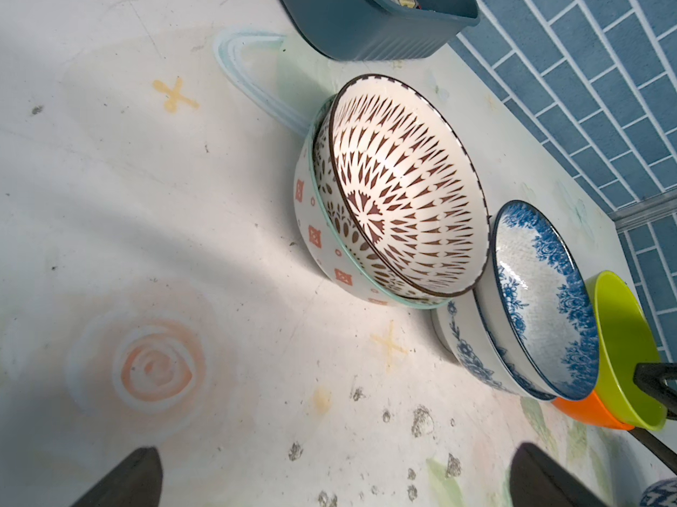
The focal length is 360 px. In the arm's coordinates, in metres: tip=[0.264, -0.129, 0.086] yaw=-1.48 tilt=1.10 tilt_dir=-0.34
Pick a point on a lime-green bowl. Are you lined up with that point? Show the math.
Lime-green bowl: at (627, 340)
Where the gripper would land if it went straight down: (214, 447)
Error right in the image ≈ 0.328 m
Error up in the image ≈ 0.075 m
Image right, in the arm's axes = (cos(yaw), sin(yaw)) = (cos(-1.48), sin(-1.48)) = (0.091, -0.996)
Image up, in the arm's axes = (-sin(yaw), cos(yaw)) = (0.996, 0.091)
Move = error right × image right + error up × image up = 0.328 × (0.091, -0.996) + 0.075 × (0.996, 0.091) = (0.105, -0.320) m
New position = tip + move = (0.264, -0.129) + (0.105, -0.320) = (0.369, -0.449) m
Length of the move = √(0.105² + (-0.320)²) = 0.337 m
Lined up (within 0.02 m)? 0.337 ≥ 0.02, so no
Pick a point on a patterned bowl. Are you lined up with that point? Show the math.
Patterned bowl: at (401, 188)
Where the gripper would land if it went straight down: (214, 447)
Error right in the image ≈ 0.093 m
Error up in the image ≈ 0.143 m
Image right, in the arm's axes = (cos(yaw), sin(yaw)) = (cos(-1.48), sin(-1.48)) = (0.091, -0.996)
Image up, in the arm's axes = (-sin(yaw), cos(yaw)) = (0.996, 0.091)
Move = error right × image right + error up × image up = 0.093 × (0.091, -0.996) + 0.143 × (0.996, 0.091) = (0.151, -0.080) m
New position = tip + move = (0.264, -0.129) + (0.151, -0.080) = (0.415, -0.209) m
Length of the move = √(0.151² + (-0.080)²) = 0.171 m
Lined up (within 0.02 m)? 0.171 ≥ 0.02, so no
